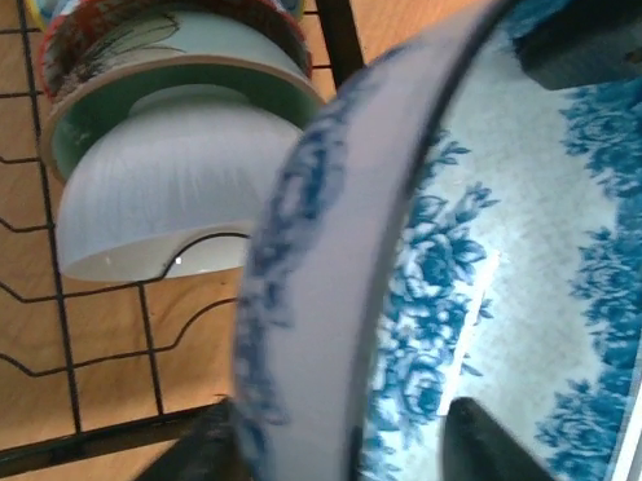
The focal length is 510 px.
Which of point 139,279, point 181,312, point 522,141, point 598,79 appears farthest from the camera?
point 181,312

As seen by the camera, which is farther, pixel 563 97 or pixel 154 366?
pixel 154 366

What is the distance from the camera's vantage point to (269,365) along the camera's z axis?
0.189 ft

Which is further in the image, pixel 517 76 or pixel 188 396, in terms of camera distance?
pixel 188 396

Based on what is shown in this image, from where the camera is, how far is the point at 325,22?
0.290 m

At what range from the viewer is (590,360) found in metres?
0.127

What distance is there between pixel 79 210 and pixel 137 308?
109 millimetres

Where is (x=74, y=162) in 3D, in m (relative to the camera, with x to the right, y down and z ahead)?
(-0.104, -0.033, 0.217)

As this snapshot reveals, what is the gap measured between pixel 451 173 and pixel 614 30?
52mm

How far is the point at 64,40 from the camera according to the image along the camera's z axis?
7.73 inches

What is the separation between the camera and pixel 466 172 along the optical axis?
119 mm

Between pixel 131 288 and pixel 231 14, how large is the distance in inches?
6.04

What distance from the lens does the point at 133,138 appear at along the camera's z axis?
180mm

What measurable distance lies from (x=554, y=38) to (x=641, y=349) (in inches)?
3.47

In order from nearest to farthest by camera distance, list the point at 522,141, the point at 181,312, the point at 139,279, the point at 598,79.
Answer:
the point at 598,79 < the point at 522,141 < the point at 139,279 < the point at 181,312

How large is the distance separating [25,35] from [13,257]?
4.93 inches

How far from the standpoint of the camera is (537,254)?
0.429 ft

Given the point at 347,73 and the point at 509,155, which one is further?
the point at 347,73

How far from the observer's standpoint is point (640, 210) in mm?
118

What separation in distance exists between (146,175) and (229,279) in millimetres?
123

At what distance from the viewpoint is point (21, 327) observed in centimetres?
26.5

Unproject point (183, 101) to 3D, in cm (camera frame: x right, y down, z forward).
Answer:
(-5.2, -5.3, 19.4)

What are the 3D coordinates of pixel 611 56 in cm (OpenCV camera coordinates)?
(4.5, -2.9, 7.7)
